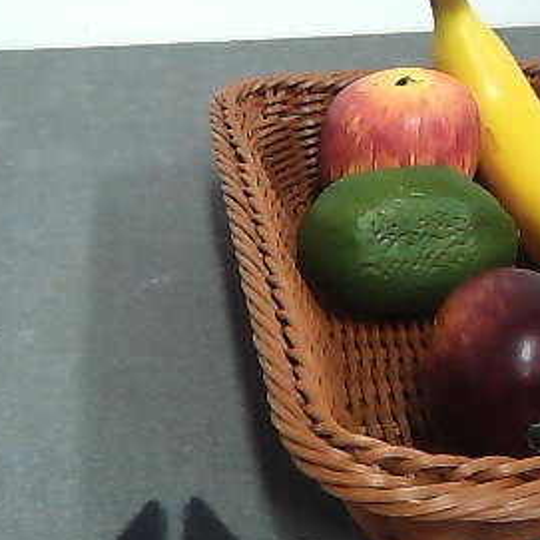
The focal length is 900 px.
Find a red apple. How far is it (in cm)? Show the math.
Position in the image: (401, 120)
Edges: (322, 127), (479, 120)
Apparent size = √((479 − 322)² + (127 − 120)²) = 157 px
Physical size ≈ 6.5 cm
Depth = focal length × physical size ÷ apparent size = 900 × 6.5 ÷ 157 = 37.3 cm
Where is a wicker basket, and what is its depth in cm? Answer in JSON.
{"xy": [463, 499], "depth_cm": 20.8}
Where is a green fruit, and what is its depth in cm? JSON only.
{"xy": [407, 238], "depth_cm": 32.7}
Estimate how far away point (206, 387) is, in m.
0.339
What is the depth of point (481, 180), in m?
0.399
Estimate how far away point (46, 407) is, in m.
0.331
